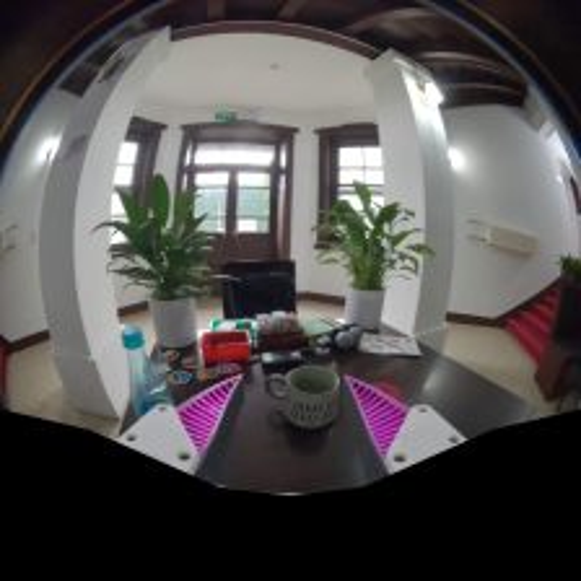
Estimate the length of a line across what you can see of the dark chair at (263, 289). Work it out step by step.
True span ≈ 38.0 cm
Edge pixels: (224, 289), (294, 289)
Span in pixels = 294 - 224 = 70 px
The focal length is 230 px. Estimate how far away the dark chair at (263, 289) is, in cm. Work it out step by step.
Depth = focal length × true span / span in pixels = 230 × 38.0 / 70 = 124.9 cm
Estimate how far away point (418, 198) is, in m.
1.197
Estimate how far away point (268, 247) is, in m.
3.924
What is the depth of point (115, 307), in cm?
127.0
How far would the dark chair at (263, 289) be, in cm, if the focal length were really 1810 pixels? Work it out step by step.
Depth = focal length × true span / span in pixels = 1810 × 38.0 / 70 = 982.6 cm
